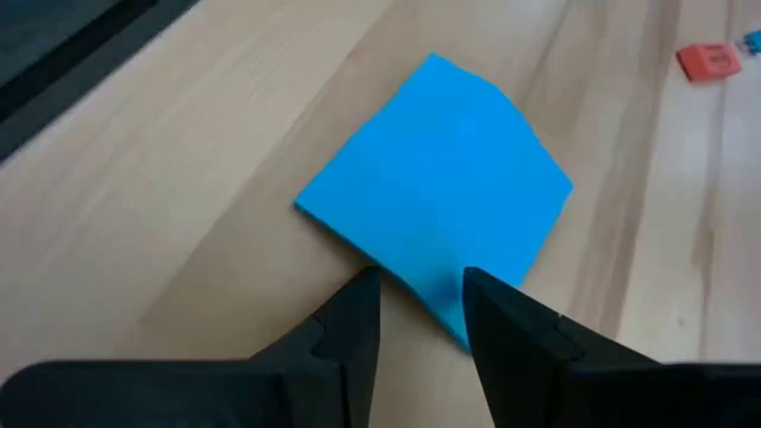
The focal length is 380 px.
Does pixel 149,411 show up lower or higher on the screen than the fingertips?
lower
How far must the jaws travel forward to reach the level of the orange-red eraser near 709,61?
14.1 cm
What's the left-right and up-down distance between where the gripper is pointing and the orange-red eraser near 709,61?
right 17.9 cm, up 6.3 cm
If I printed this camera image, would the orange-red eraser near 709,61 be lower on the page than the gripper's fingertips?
no
